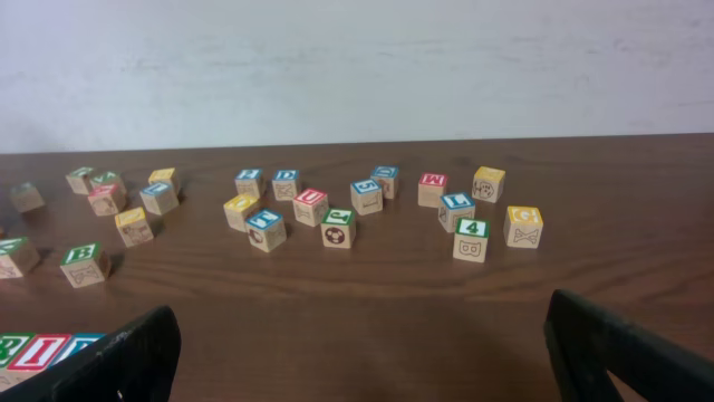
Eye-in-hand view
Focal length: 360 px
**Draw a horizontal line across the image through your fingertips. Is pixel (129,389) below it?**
yes

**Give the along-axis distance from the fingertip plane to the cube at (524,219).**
9.6 inches

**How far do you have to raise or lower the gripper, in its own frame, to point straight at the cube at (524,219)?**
3.7 inches down

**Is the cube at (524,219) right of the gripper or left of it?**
right

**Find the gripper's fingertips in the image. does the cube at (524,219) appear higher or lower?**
higher

